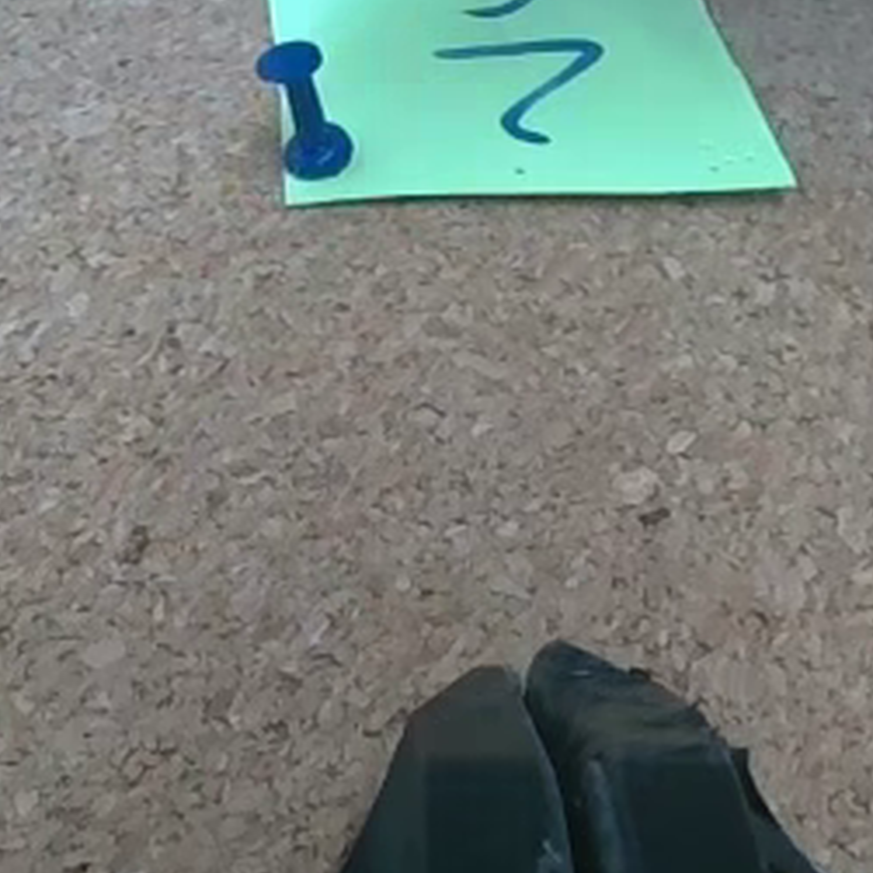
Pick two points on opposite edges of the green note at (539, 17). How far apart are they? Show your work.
Physical size ~ 5.4 cm
Edge pixels: (269, 26), (707, 13)
Size in the image = sqrt((707 - 269)**2 + (26 - 13)**2) = 438 px
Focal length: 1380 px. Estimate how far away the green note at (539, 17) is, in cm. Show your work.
Distance = focal length * physical size / size in the image = 1380 * 5.4 / 438 = 17.0 cm
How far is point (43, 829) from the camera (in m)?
0.099
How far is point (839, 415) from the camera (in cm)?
12.9
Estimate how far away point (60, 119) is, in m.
0.150
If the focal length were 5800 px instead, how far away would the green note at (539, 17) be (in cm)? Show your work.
Distance = focal length * physical size / size in the image = 5800 * 5.4 / 438 = 71.5 cm
